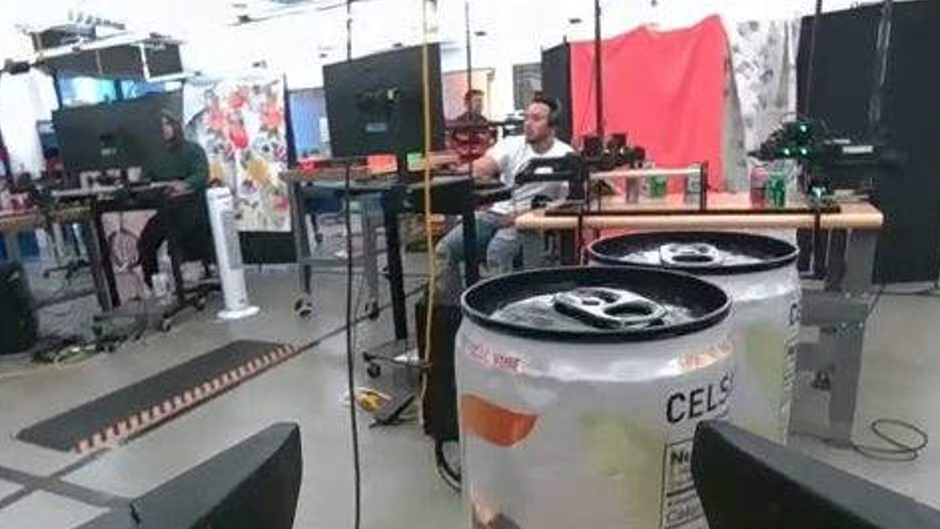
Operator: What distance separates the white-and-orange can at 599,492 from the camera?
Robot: About 11.7 cm.
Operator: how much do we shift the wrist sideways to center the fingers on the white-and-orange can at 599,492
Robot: Around 1.8 cm right.
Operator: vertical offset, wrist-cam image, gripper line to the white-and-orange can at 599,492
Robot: I'd say 1.2 cm down.
